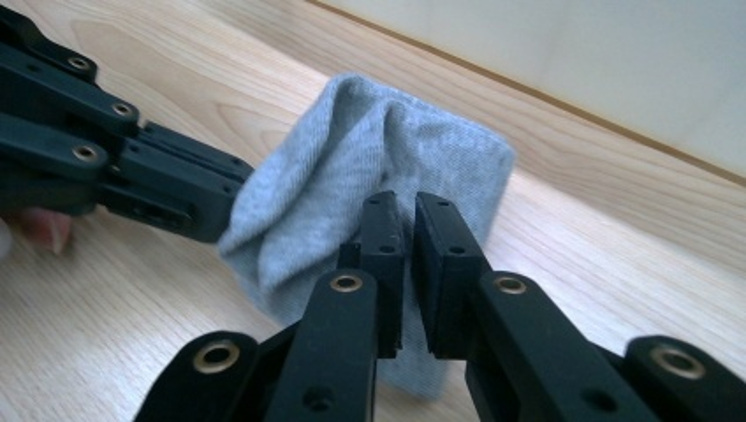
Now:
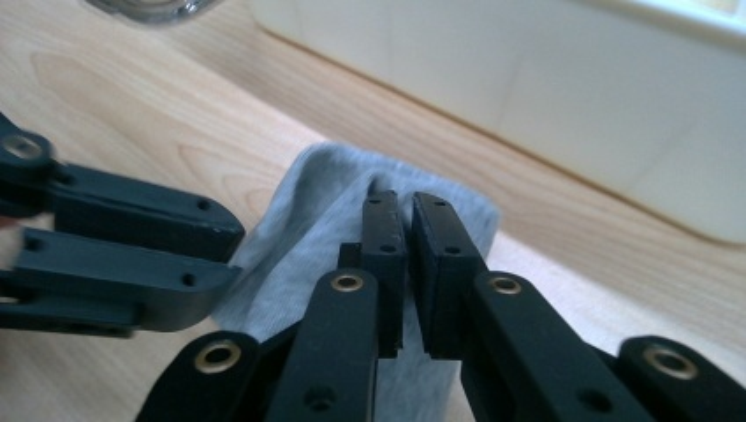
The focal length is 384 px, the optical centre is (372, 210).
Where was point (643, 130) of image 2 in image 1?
[705, 70]
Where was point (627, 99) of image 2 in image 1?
[690, 35]
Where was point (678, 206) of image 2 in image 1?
[739, 155]
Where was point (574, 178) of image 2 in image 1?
[621, 133]
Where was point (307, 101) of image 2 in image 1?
[342, 61]
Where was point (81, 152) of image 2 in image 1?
hidden
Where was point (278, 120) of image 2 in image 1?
[315, 79]
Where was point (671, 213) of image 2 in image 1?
[730, 164]
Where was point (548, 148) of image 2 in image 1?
[595, 100]
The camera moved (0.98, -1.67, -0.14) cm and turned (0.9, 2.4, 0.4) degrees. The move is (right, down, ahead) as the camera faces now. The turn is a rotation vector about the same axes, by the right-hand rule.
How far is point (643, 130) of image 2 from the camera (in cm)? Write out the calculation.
In image 1: (705, 70)
Lens distortion: small
Without the rotation = (705, 70) rotated by (-0.9, -2.4, -0.4) degrees = (675, 79)
Disparity in y = 79 - 130 = -51 px
Pixels from centre = 79 - 210 = -131 px
Depth = (focal length · move down - pixels from centre · move ahead) / disparity = (384 · (-1.67) - (-131) · (-0.14)) / (-51) = (-641.28 - 18.34) / (-51) = -659.62 / (-51) = 12.9 cm
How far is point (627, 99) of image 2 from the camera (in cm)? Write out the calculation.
In image 1: (690, 35)
Lens distortion: small
Without the rotation = (690, 35) rotated by (-0.9, -2.4, -0.4) degrees = (661, 46)
Disparity in y = 46 - 99 = -53 px
Pixels from centre = 46 - 210 = -164 px
Depth = (focal length · move down - pixels from centre · move ahead) / disparity = (384 · (-1.67) - (-164) · (-0.14)) / (-53) = (-641.28 - 22.96) / (-53) = -664.24 / (-53) = 12.5 cm
